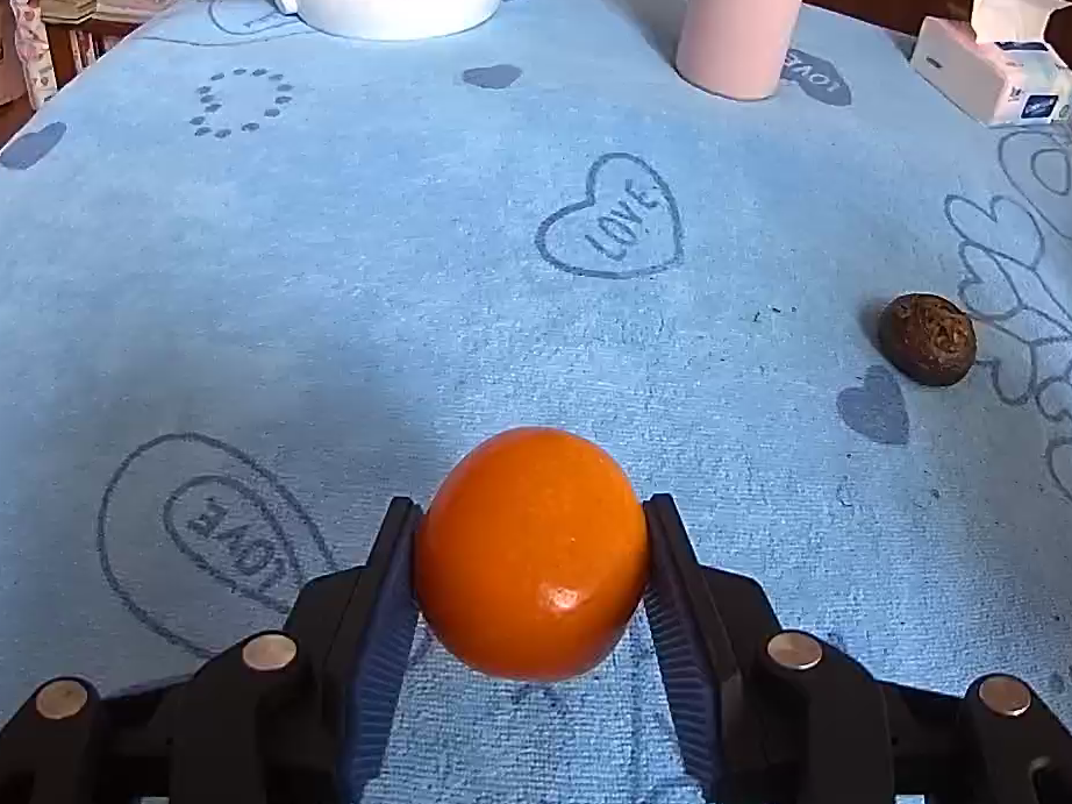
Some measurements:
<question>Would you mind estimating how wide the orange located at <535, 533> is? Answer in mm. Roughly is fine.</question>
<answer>34 mm</answer>
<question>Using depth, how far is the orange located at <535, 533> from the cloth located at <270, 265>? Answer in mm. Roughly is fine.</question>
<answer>179 mm</answer>
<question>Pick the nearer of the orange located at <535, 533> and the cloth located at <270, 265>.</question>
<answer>The orange</answer>
